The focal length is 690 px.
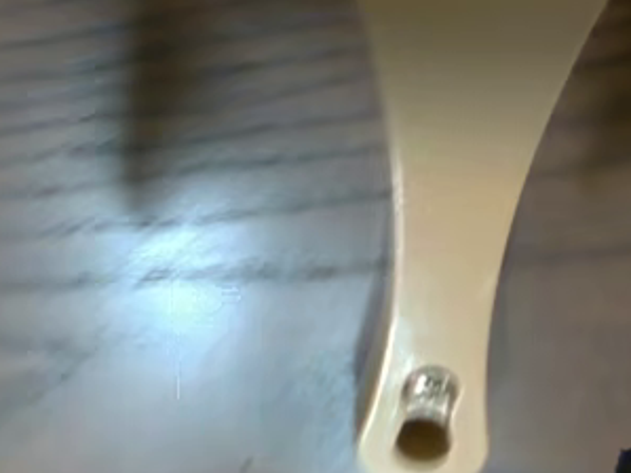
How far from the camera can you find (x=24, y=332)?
5.44 inches

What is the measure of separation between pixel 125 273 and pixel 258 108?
42mm

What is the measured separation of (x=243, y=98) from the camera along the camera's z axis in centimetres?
11.4

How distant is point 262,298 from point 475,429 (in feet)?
0.15

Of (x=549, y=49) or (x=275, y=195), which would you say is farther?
(x=275, y=195)

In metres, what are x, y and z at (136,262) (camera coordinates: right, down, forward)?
(-0.034, 0.005, 0.130)

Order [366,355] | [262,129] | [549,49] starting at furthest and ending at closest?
[366,355] → [262,129] → [549,49]

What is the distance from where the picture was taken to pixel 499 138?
0.10 meters

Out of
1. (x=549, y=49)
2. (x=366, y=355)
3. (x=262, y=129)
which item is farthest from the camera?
(x=366, y=355)

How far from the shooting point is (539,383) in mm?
139

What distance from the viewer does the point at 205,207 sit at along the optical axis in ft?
0.41

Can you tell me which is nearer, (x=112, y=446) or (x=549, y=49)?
(x=549, y=49)

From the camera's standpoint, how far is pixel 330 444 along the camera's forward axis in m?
0.15

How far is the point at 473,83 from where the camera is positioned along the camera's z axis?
0.10 m

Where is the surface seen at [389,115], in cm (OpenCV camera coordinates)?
(1.0, -1.7, 9.8)

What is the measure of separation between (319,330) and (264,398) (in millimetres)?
21

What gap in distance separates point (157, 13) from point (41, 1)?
19 millimetres

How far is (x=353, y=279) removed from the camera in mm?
129

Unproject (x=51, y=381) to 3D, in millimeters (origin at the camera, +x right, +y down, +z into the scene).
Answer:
(-57, 31, 144)

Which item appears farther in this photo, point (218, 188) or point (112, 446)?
point (112, 446)

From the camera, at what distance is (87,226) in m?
0.13

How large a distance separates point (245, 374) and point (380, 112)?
6.1cm

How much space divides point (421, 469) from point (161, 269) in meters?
0.06
